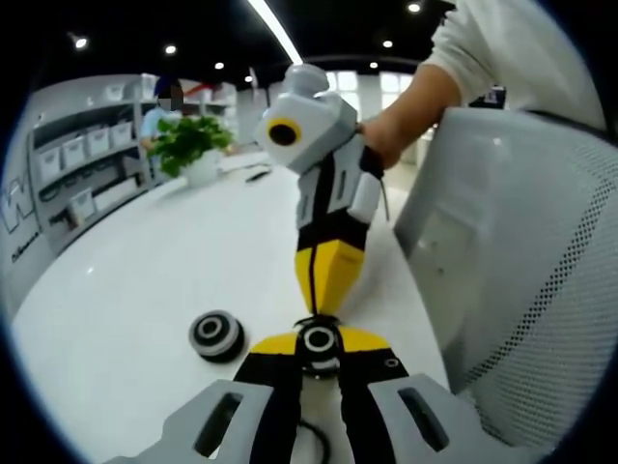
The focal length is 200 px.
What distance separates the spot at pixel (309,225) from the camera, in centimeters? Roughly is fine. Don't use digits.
sixteen centimetres
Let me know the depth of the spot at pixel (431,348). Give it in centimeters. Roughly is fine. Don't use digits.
twelve centimetres
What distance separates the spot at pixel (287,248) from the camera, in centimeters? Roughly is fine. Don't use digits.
twenty-five centimetres
